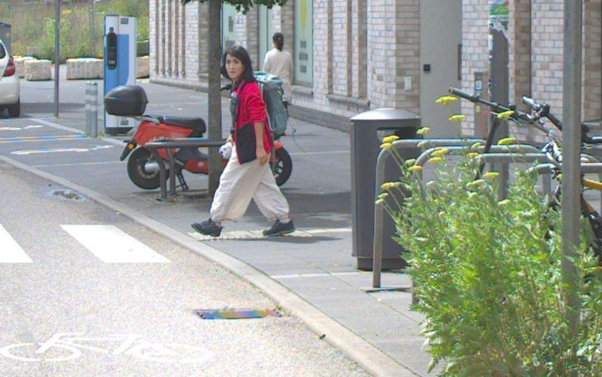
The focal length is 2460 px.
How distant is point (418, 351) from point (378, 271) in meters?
4.20

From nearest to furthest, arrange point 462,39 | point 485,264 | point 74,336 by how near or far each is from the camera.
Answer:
1. point 485,264
2. point 74,336
3. point 462,39

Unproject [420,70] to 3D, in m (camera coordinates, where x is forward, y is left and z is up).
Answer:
(32.26, -1.57, 1.54)

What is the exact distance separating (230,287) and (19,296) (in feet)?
4.96

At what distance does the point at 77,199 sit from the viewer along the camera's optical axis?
977 inches

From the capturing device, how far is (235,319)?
14.4 meters

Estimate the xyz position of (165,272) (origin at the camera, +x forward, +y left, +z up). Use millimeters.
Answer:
(16991, 937, -575)

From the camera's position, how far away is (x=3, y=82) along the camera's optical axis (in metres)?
44.1

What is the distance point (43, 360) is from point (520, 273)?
3.08 meters

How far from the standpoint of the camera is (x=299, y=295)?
15.2 meters

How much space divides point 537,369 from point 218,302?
5321 millimetres

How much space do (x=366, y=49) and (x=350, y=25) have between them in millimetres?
1088

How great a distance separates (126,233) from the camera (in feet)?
67.4

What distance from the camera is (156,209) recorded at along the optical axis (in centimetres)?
2285

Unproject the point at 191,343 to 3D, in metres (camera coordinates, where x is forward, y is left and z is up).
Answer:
(12.92, 0.57, -0.81)

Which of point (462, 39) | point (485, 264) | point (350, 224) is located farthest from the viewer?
point (462, 39)

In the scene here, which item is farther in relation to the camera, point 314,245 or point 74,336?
point 314,245

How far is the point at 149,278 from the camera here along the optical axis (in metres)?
16.4

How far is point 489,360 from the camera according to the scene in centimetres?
1009

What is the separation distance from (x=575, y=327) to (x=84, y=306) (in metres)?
5.55

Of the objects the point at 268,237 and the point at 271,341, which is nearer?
the point at 271,341

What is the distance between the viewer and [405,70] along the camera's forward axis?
32.8 meters
